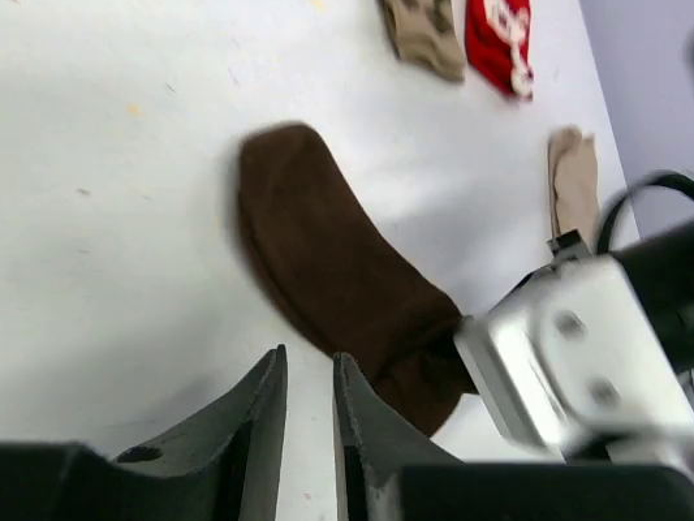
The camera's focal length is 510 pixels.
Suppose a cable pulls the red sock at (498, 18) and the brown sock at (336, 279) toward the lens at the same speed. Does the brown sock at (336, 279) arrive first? yes
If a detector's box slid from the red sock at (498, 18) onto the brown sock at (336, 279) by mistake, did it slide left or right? left
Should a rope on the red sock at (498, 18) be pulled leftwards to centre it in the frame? yes
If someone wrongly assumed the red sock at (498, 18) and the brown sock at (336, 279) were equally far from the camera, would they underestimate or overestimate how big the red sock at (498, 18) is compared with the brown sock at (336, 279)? underestimate
